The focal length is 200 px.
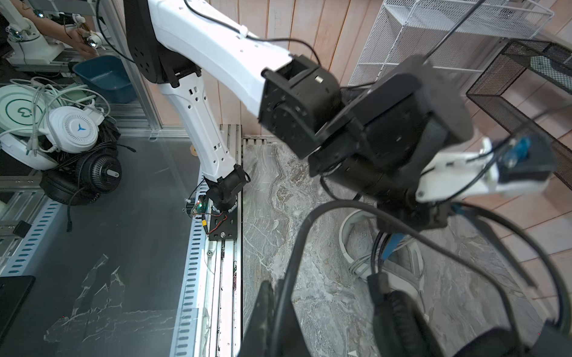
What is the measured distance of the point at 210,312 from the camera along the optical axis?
420mm

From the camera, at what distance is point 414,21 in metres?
0.456

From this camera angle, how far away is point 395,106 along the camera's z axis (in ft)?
0.503

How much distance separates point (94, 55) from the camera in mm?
780

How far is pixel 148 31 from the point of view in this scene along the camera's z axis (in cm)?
24.0

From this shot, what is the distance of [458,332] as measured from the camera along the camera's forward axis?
1.588ft

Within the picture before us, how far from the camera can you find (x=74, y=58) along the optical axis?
2.646ft

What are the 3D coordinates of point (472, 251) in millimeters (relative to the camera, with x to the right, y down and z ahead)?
(514, 189, 608)

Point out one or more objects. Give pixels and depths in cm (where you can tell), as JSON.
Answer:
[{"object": "white headset", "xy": [348, 239], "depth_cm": 56.5}, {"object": "black cable", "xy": [294, 264]}]

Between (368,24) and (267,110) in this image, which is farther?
(368,24)

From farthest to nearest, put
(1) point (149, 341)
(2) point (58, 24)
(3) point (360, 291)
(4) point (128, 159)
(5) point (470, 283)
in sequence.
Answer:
(2) point (58, 24) > (4) point (128, 159) > (5) point (470, 283) > (3) point (360, 291) > (1) point (149, 341)

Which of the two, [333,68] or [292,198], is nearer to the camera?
[292,198]

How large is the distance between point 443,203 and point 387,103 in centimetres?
13.4

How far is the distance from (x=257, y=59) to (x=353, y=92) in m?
0.097

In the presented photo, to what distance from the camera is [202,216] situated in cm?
52.4

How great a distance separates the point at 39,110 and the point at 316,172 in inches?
23.28

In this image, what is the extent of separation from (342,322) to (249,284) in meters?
0.214

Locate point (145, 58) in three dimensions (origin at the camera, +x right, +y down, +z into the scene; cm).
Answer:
(-19.5, -15.7, 26.5)
